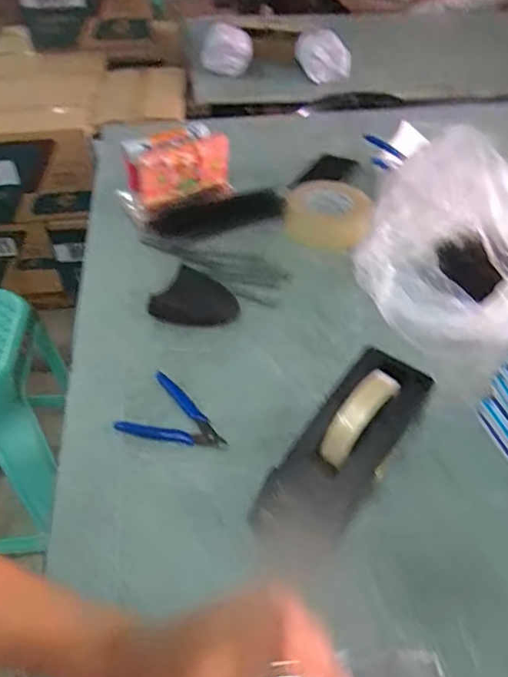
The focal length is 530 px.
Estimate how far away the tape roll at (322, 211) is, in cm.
85.7
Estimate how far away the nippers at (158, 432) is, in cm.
59.3
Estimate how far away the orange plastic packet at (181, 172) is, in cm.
89.6
